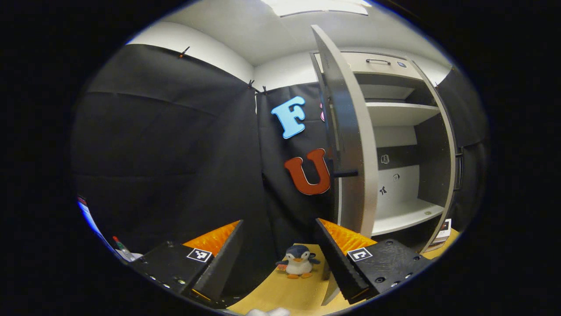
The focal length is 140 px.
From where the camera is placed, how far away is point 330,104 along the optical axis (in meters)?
0.380

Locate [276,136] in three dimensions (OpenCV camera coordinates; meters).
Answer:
(-0.053, -0.216, 1.110)

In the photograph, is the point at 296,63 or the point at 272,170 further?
the point at 296,63

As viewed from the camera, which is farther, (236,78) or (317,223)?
(236,78)

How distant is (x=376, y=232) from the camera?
1.027 ft

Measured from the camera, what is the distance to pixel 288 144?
1.086m

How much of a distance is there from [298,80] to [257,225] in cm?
171.2

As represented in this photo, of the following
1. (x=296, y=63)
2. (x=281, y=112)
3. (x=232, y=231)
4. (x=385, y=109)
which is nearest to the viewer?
(x=232, y=231)

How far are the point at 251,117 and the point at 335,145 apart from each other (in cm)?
86.2

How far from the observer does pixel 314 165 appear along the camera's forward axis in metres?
1.007

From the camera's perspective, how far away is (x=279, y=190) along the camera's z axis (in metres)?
1.093

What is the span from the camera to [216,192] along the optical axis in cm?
71.7

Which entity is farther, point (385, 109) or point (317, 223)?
point (385, 109)

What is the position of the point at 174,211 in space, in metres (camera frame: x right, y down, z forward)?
(-0.510, 0.268, 0.473)

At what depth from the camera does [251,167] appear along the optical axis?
3.333 ft

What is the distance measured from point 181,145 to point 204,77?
49.5 centimetres

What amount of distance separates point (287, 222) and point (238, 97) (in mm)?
1177

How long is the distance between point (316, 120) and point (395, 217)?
0.909 metres

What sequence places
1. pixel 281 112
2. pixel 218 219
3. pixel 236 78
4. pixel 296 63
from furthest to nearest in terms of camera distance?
pixel 296 63 > pixel 281 112 > pixel 236 78 > pixel 218 219

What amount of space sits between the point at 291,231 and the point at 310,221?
7.77 inches

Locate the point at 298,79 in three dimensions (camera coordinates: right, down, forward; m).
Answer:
(0.174, -1.078, 1.407)

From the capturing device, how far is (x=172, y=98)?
46.6cm

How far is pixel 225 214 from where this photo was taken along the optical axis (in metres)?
0.739
